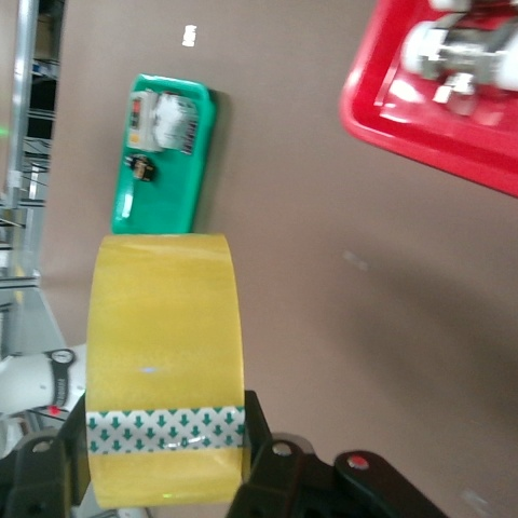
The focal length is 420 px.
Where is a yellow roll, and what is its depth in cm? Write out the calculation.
Location: (163, 366)
Endpoints: (87, 370), (242, 370)
Size in pixels = 242 - 87 = 155 px
Real size ≈ 4.9 cm
Distance = focal length · real size / size in pixels = 420 · 4.9 / 155 = 13.3 cm
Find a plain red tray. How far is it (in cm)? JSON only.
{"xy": [492, 148], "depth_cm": 32.9}
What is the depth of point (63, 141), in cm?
123.1
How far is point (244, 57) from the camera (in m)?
0.577
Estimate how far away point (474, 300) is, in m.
0.351
